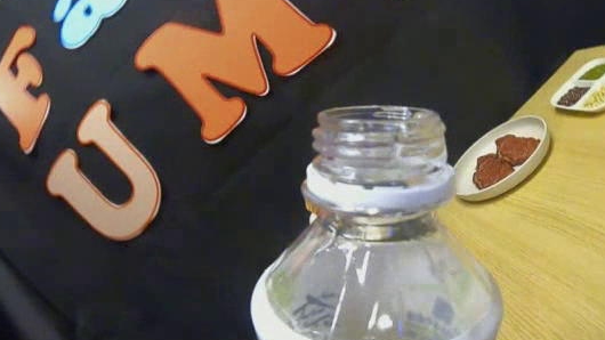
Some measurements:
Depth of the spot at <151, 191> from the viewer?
about 29.4 inches
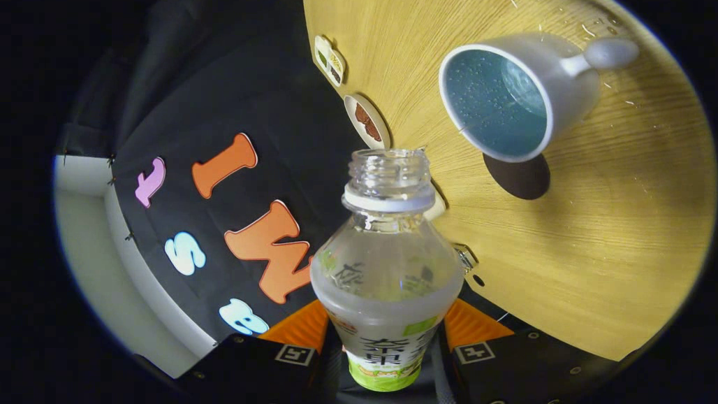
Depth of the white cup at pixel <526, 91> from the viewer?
about 4.6 inches
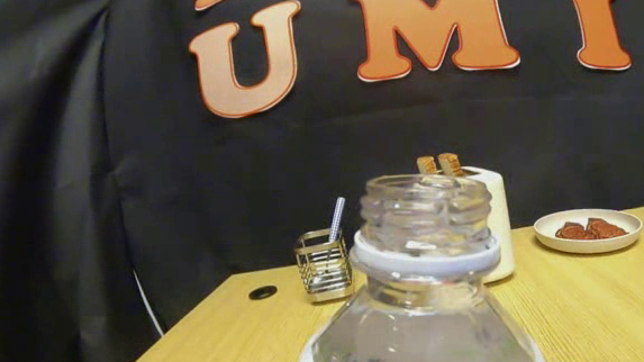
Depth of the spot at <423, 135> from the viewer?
about 28.4 inches
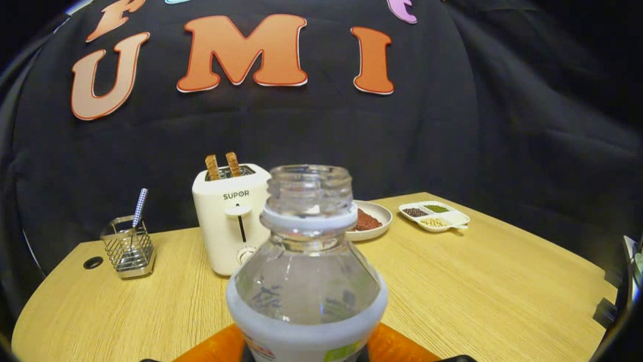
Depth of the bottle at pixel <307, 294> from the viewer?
about 2.7 inches
